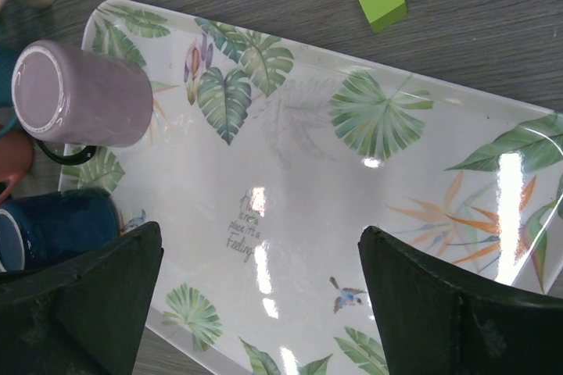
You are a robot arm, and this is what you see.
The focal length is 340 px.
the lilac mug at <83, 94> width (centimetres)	8
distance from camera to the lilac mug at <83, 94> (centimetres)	27
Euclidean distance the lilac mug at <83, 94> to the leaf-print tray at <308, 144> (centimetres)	19
